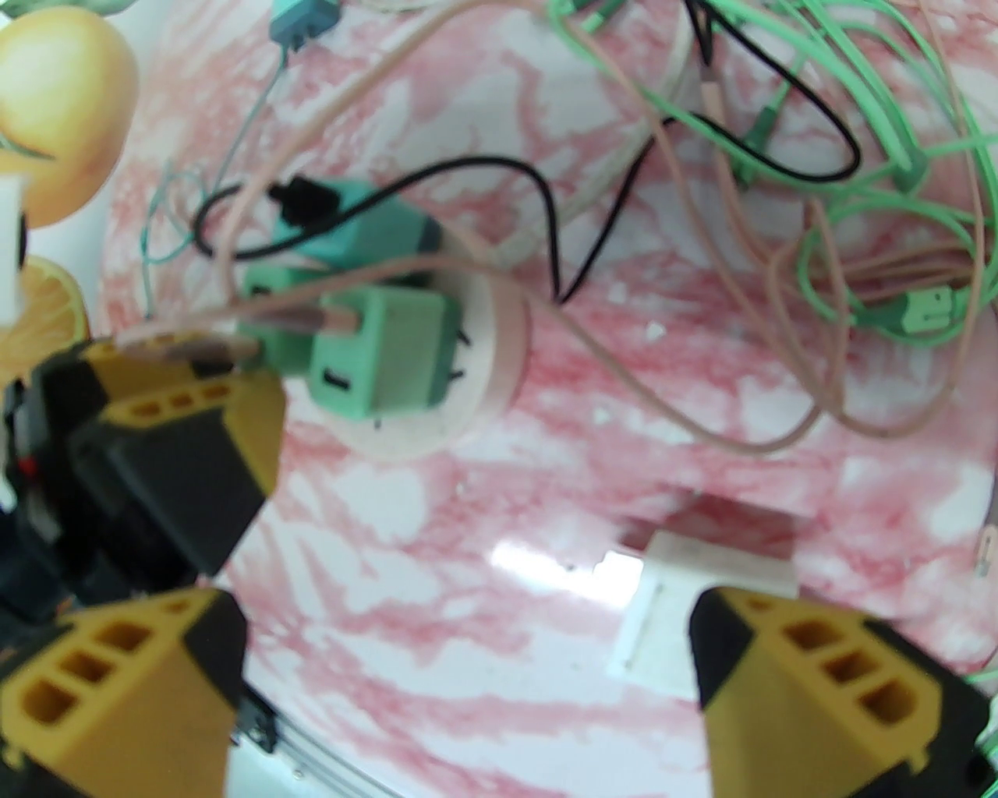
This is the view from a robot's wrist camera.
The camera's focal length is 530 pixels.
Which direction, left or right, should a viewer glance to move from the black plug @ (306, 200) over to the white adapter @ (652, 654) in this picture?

right

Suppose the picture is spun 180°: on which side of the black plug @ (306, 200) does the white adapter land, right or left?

left

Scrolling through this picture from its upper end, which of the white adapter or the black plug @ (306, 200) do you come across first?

the black plug

